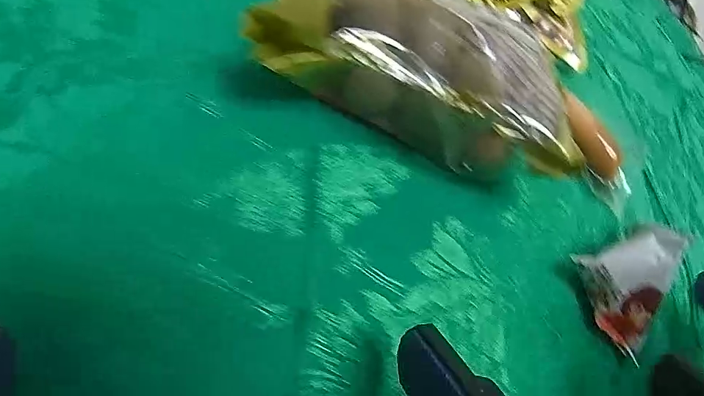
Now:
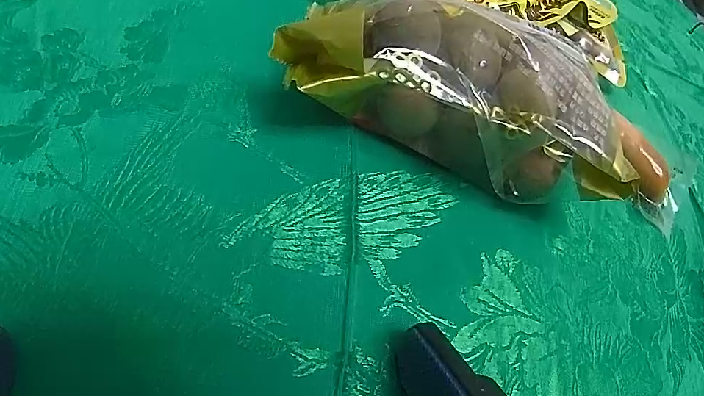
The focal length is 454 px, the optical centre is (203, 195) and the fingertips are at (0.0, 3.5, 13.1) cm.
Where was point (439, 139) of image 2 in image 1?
[396, 115]
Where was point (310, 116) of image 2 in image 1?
[275, 89]
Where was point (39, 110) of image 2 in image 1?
[17, 81]
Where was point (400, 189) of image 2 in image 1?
[359, 160]
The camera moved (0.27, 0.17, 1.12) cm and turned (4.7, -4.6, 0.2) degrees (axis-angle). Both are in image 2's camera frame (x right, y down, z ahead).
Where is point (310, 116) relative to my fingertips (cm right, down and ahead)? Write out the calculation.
Same point in image 1: (275, 89)
Lens distortion: too large to triangulate
Estimated depth ≈ 16.9 cm
Right of the camera = (x − centre x) × depth ÷ focal length = (310 − 203) × 16.9 ÷ 454 = 4.0 cm
Down from the camera = (y − centre y) × depth ÷ focal length = (116 − 195) × 16.9 ÷ 454 = -2.9 cm
Offset = (right, down, depth) − fingertips = (4.0, -2.9, 16.9) − (0.0, 3.5, 13.1) = (4.0, -6.4, 3.8) cm
Between the fingers? no
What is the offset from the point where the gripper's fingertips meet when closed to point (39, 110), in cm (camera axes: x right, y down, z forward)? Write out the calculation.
Same point in image 1: (17, 81)
Lens distortion: too large to triangulate
Estimated depth ≈ 17.3 cm
Right of the camera ≈ -6.7 cm
Down from the camera ≈ -3.5 cm
Offset = (right, down, depth) − fingertips = (-6.7, -3.5, 17.3) − (0.0, 3.5, 13.1) = (-6.7, -7.0, 4.2) cm
Between the fingers? no
